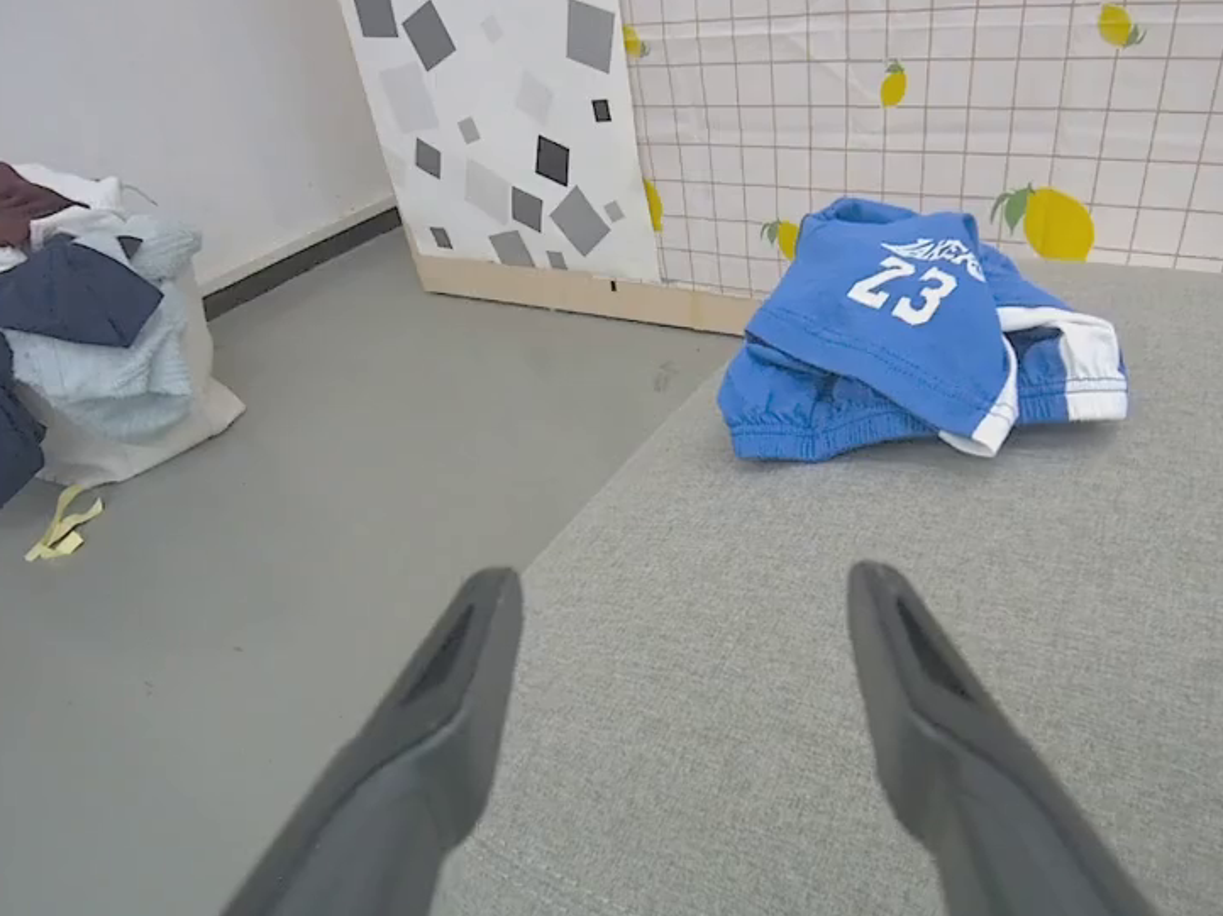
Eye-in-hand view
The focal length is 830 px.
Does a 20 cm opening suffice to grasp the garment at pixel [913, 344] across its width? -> yes
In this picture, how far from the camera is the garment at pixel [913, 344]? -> about 371 mm
